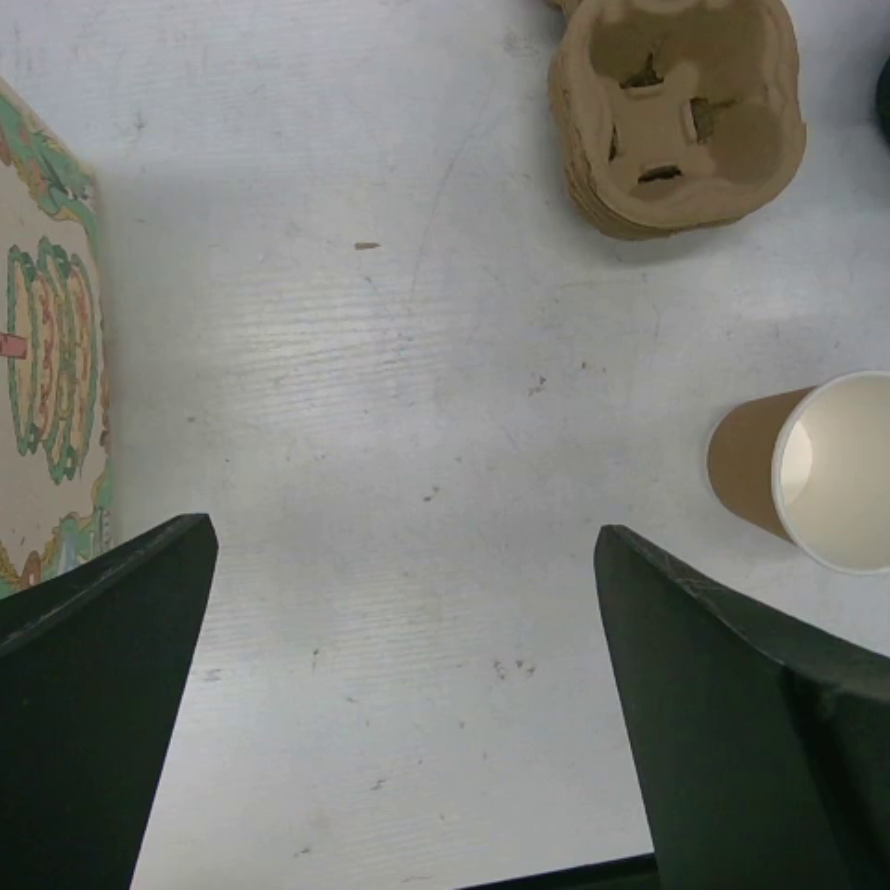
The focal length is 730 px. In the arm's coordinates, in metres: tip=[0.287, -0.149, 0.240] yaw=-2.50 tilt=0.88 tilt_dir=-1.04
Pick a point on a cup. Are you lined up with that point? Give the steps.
Cup: pixel (848, 464)
Going straight down, the gripper lands at: (366, 479)
Offset right in the image ~ 0.251 m
Offset up in the image ~ 0.010 m
Image right, in the arm's axes = (cos(yaw), sin(yaw)) = (cos(-2.50), sin(-2.50)) = (-0.801, -0.598)
Image up, in the arm's axes = (-sin(yaw), cos(yaw)) = (0.598, -0.801)
Move = offset right * image right + offset up * image up = 0.251 * (-0.801, -0.598) + 0.010 * (0.598, -0.801) = (-0.195, -0.158) m
Goal = tip + move = (0.287, -0.149) + (-0.195, -0.158) = (0.092, -0.307) m
Distance to move = sqrt((-0.195)**2 + (-0.158)**2) = 0.251 m
Lined up (within 0.02 m)? 0.251 >= 0.02, so no
